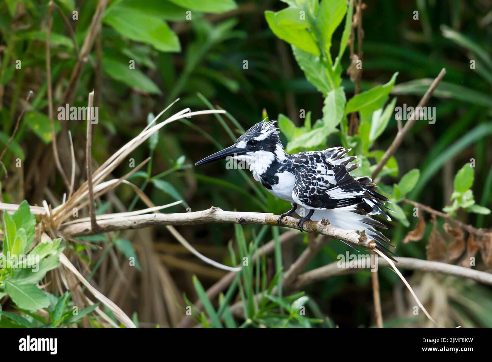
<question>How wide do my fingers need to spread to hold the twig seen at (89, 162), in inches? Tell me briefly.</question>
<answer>Something like 0.3in.</answer>
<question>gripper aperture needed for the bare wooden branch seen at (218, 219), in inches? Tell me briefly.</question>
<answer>About 0.5in.</answer>
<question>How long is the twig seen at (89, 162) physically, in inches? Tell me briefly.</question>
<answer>Approximately 6.2in.</answer>
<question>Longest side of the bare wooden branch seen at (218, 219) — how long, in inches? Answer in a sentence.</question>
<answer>I'd put the bare wooden branch seen at (218, 219) at 13.8in.</answer>
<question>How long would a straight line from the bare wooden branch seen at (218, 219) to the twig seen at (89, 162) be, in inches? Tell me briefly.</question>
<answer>Straight line: 6.5in.</answer>
